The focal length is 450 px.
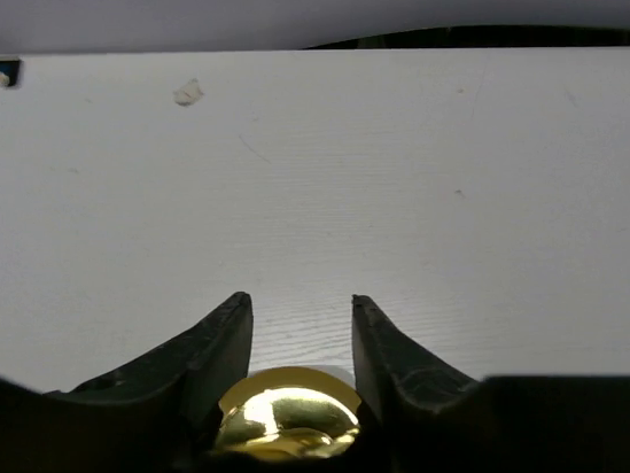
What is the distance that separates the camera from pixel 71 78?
0.424m

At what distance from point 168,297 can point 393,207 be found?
20.1 cm

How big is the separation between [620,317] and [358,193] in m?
0.241

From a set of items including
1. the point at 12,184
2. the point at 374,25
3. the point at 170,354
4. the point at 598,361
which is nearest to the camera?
the point at 170,354

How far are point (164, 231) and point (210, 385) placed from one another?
0.301 meters

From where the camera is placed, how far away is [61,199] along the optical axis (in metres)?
0.375

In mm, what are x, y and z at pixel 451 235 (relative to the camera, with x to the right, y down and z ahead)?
(117, 0, 385)

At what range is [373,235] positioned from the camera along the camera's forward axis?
38.0 centimetres

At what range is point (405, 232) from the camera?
38.4cm

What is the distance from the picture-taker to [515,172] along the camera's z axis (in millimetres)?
415

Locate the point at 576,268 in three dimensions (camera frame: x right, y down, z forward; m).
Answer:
(0.225, 0.027, 0.382)

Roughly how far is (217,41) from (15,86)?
0.190m

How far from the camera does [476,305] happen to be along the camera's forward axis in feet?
1.188

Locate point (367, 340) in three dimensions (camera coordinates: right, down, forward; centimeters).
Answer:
(1.2, 2.4, 10.1)

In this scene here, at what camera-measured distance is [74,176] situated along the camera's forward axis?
0.384 meters

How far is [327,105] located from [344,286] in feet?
0.587

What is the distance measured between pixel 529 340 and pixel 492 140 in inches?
7.45

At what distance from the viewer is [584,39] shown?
0.511m

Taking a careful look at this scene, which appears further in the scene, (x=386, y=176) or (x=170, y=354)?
(x=386, y=176)

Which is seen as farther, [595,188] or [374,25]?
[374,25]

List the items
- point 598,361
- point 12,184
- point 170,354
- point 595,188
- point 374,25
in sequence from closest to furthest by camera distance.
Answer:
1. point 170,354
2. point 598,361
3. point 12,184
4. point 595,188
5. point 374,25

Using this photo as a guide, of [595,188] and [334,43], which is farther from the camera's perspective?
[334,43]

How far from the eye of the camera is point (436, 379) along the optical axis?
0.253 ft
